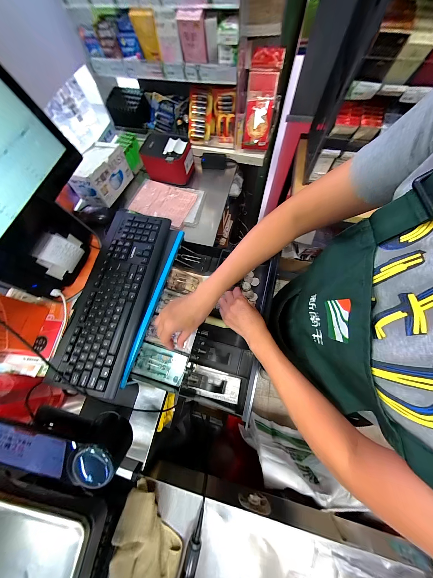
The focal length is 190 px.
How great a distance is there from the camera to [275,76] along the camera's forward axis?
0.683 m

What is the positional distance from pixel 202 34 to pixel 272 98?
0.907ft

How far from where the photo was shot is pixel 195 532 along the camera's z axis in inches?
16.40

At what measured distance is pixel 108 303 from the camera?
44.6 cm

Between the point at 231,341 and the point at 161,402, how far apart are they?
23.3cm

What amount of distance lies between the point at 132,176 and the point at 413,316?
0.872 metres

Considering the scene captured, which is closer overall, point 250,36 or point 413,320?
point 413,320

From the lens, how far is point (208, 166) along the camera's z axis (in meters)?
0.774

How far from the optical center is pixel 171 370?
48.0 centimetres

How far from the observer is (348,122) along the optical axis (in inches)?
24.53

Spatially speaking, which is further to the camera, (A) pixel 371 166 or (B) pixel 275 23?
(B) pixel 275 23

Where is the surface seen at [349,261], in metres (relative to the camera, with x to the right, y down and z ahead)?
(0.157, -0.033, 0.227)

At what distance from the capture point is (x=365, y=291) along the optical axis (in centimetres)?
19.8

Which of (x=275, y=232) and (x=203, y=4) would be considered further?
(x=203, y=4)

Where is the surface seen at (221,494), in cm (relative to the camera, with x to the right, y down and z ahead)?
(1.3, 50.3, 47.2)

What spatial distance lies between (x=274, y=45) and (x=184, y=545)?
137.4 cm

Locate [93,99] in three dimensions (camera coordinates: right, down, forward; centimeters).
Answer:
(-56.0, -85.9, 87.3)

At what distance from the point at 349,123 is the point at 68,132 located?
108.7cm

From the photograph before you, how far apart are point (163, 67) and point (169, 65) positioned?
2.2 cm

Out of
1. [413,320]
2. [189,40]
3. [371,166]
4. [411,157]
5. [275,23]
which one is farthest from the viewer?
[275,23]

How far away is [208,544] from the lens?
0.428m

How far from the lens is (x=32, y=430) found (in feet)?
1.088

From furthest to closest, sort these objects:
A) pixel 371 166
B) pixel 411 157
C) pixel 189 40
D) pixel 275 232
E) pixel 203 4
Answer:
pixel 189 40 → pixel 203 4 → pixel 275 232 → pixel 371 166 → pixel 411 157
